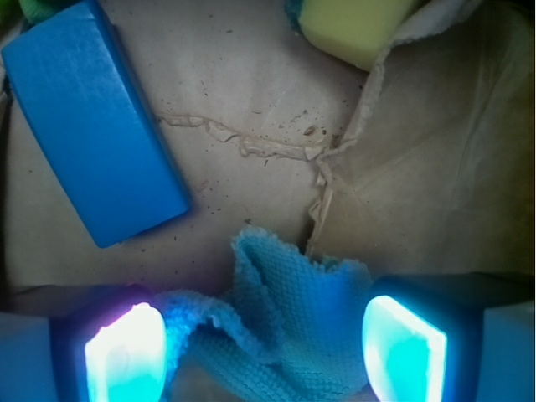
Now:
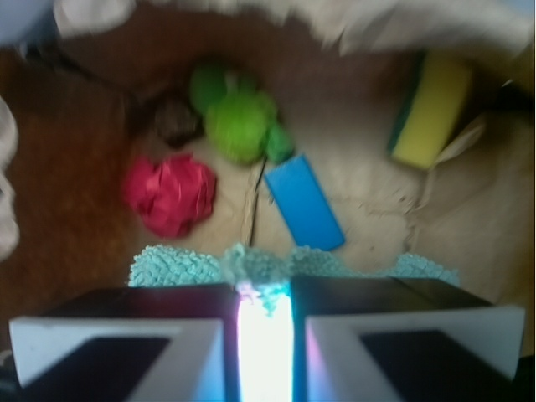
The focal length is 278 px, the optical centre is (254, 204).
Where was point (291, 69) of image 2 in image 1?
out of view
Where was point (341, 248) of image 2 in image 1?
[185, 222]
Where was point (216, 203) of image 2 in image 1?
out of view
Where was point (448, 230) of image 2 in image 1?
[380, 195]
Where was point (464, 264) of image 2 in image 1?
[396, 252]
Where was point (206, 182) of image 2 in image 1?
out of view
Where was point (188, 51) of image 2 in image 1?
out of view
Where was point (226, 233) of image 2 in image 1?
out of view
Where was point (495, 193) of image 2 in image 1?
[465, 136]
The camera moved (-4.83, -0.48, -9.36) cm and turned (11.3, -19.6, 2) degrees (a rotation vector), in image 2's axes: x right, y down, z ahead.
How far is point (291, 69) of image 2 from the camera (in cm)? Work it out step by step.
Match in image 1: out of view, so can't triangulate
Estimated depth ≈ 17.6 cm
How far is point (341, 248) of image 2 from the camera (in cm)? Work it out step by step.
Match in image 1: (185, 222)
Lens distortion: small
With the camera's turn undone = (185, 222) rotated by (-11.3, 19.6, -2) degrees = (283, 279)
Shift in x = 283 − 341 = -58 px
Pixels from centre = 283 − 254 = 29 px
Depth = (focal length × move right − pixels from centre × move ahead) / shift = (278 × (-4.83) − 29 × (-9.36)) / (-58) = (-1342.74 − (-271.44)) / (-58) = -1071.3 / (-58) = 18.5 cm
